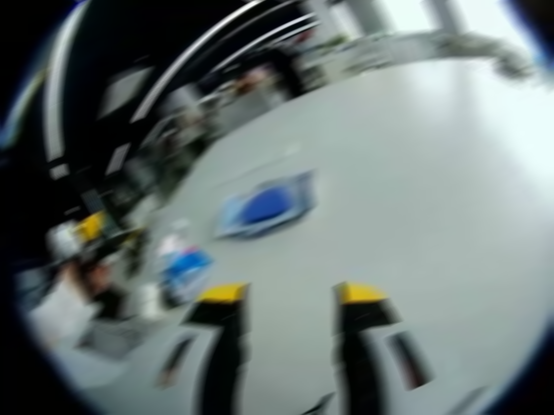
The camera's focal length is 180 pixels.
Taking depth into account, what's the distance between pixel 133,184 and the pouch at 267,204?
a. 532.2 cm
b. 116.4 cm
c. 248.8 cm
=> a
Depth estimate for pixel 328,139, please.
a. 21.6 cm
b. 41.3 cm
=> b
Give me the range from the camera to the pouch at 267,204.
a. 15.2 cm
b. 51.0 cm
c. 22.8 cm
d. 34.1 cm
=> d
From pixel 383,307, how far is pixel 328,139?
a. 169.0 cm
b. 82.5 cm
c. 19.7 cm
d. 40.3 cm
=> d
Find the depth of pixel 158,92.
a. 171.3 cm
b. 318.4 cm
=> b
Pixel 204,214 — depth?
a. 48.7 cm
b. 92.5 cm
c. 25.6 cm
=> a
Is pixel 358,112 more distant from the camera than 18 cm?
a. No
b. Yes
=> b
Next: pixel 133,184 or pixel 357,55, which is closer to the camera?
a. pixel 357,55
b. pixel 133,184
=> a
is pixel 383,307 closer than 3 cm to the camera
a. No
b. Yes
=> a
